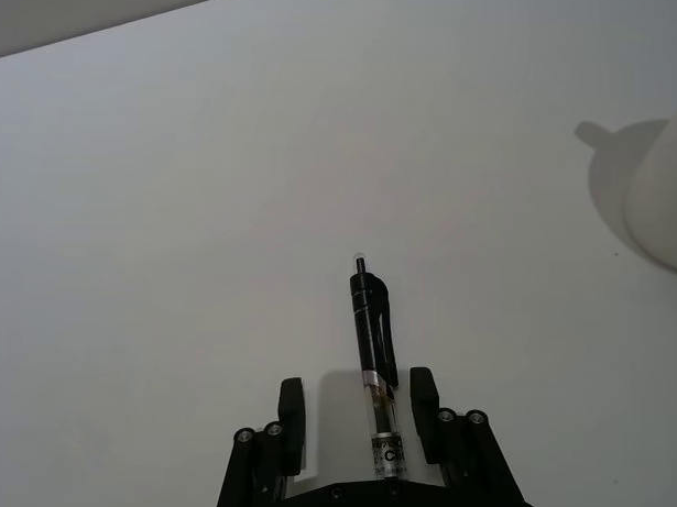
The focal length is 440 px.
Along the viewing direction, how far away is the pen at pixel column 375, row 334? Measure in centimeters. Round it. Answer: Approximately 17 centimetres.
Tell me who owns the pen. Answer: Can't tell from the photo.
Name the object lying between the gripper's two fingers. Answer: A pen.
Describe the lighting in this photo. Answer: Rather dim, with soft shadows.
